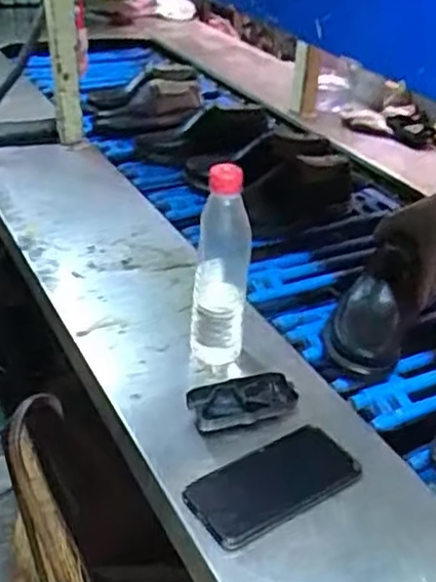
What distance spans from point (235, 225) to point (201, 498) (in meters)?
0.28

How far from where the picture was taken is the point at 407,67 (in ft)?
1.79

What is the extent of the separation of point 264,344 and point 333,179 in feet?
1.64

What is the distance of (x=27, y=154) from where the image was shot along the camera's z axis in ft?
4.34

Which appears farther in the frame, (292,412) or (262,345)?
(262,345)

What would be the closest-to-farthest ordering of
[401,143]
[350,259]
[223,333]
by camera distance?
[223,333] → [350,259] → [401,143]

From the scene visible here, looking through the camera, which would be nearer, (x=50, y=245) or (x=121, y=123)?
(x=50, y=245)

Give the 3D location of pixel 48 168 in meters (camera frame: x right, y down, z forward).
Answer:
(-0.312, -0.223, 1.296)

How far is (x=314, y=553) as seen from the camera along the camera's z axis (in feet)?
1.88

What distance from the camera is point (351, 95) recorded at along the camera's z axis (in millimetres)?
1702

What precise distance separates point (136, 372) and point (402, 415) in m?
0.32

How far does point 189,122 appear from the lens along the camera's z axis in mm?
1393

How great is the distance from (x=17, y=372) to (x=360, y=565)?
1367 mm

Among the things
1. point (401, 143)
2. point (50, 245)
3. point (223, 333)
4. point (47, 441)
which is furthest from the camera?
point (401, 143)

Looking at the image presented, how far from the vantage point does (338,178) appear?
4.081 ft

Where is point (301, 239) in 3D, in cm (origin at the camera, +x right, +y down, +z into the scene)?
(14.4, -8.8, 120.3)

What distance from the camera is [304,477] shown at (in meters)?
0.64

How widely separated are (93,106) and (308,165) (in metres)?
0.56

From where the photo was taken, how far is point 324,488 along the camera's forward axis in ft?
2.08

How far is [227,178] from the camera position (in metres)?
0.70

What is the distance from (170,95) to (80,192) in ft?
1.71

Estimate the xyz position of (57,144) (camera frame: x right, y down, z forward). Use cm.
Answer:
(-30.9, -27.9, 136.2)

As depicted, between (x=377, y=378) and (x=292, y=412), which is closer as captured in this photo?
(x=292, y=412)
